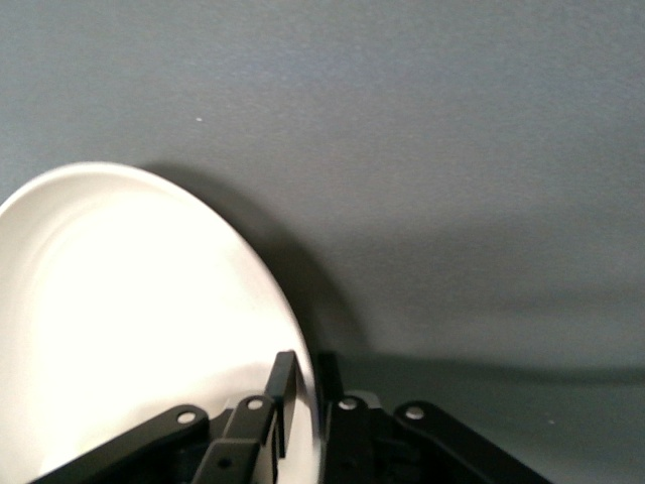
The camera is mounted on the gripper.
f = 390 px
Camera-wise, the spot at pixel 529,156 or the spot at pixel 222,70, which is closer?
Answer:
the spot at pixel 529,156
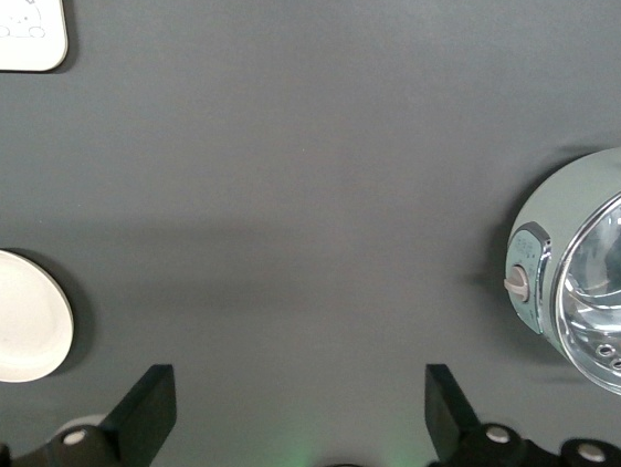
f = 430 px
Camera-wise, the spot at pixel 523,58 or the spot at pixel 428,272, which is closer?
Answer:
the spot at pixel 523,58
